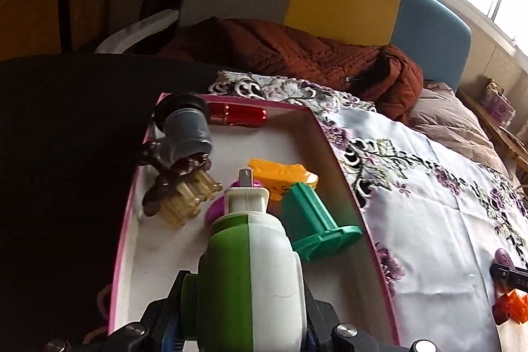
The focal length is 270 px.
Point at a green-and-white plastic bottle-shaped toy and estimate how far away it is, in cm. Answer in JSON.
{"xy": [250, 294], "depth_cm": 8.0}
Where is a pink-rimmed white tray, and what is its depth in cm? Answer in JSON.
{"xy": [336, 172], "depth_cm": 25.9}
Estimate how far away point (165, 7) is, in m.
0.813
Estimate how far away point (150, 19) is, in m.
0.672
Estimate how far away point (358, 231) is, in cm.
20.3
